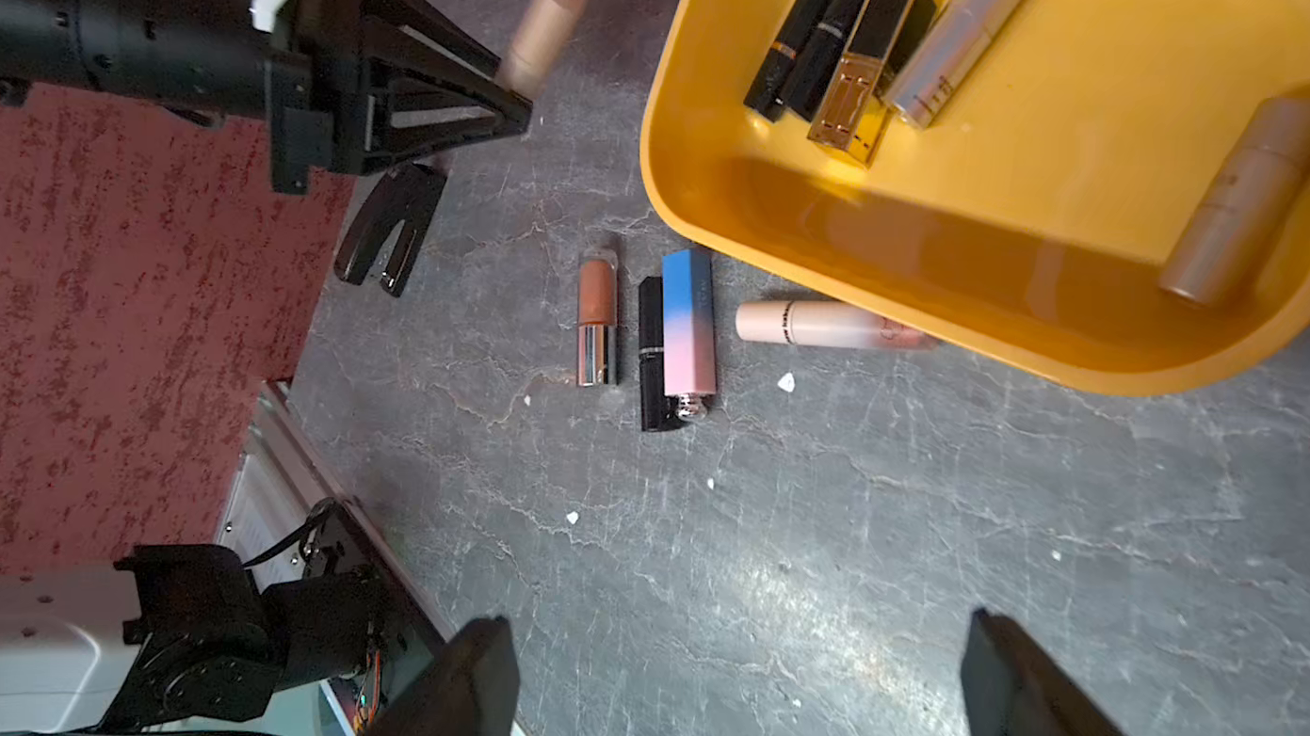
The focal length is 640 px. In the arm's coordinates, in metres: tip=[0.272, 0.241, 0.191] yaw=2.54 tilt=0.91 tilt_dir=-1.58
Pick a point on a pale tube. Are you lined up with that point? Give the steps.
Pale tube: pixel (816, 324)
Going straight down, the gripper lands at: (1014, 547)
Gap right in the picture ≈ -0.069 m
Gap up in the picture ≈ 0.083 m
Picture right, in the arm's axes = (cos(yaw), sin(yaw)) = (cos(2.54), sin(2.54)) = (-0.824, 0.566)
Picture up, in the arm's axes = (-sin(yaw), cos(yaw)) = (-0.566, -0.824)
Move = gap right × picture right + gap up × picture up = -0.069 × (-0.824, 0.566) + 0.083 × (-0.566, -0.824) = (0.010, -0.107) m
Target = tip + move = (0.272, 0.241) + (0.010, -0.107) = (0.282, 0.134) m
Length of the move = √(0.010² + (-0.107)²) = 0.107 m
Lined up (within 0.02 m)? 0.107 ≥ 0.02, so no
